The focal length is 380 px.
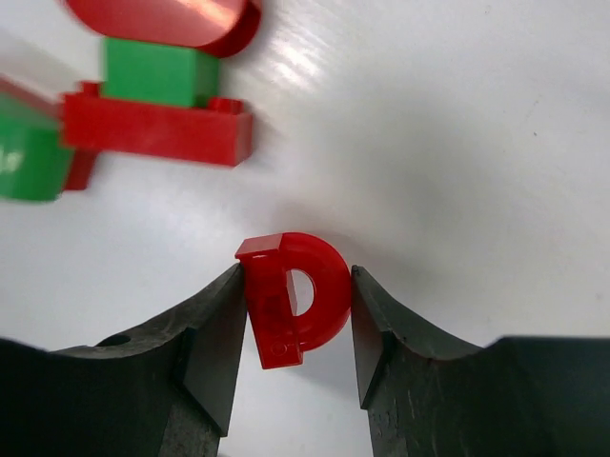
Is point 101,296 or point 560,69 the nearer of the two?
point 560,69

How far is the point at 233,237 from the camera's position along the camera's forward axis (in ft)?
0.574

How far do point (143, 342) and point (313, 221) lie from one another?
10.7 cm

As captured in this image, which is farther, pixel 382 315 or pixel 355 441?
pixel 355 441

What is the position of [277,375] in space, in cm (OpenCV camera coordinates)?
(-1.9, 8.0, 20.0)

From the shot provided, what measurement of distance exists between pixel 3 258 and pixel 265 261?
145mm

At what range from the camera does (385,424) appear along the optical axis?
0.073m

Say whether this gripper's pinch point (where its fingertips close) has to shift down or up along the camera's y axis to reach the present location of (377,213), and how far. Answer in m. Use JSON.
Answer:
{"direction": "up", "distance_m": 0.024}

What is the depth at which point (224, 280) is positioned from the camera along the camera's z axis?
12.2 centimetres

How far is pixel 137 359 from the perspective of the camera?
5.7cm

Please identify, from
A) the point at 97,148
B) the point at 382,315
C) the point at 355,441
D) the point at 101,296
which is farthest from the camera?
the point at 355,441

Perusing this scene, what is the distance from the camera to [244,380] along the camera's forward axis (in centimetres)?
20.2

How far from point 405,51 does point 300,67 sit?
0.138 feet

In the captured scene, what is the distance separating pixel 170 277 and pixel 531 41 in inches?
7.37

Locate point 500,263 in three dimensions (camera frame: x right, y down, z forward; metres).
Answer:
(0.088, 0.018, 0.174)

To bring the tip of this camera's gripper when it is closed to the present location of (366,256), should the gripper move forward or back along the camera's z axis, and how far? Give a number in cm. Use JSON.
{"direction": "forward", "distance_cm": 2.7}

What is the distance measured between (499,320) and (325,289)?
0.100 meters

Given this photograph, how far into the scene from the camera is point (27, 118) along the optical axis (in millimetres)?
133

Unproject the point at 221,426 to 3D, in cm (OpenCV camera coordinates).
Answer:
(-2.6, 5.7, 10.6)

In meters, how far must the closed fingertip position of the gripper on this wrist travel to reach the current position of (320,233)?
0.030

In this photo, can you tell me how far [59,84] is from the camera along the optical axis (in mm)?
155

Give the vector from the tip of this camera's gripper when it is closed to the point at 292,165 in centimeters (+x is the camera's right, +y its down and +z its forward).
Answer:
(-0.3, -4.5, 1.4)

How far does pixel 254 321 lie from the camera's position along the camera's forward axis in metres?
0.139

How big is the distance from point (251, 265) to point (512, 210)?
117mm

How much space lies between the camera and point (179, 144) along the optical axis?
0.132 meters

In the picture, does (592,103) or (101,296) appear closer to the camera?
(592,103)

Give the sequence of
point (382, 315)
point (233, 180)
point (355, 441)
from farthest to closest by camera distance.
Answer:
point (355, 441), point (233, 180), point (382, 315)
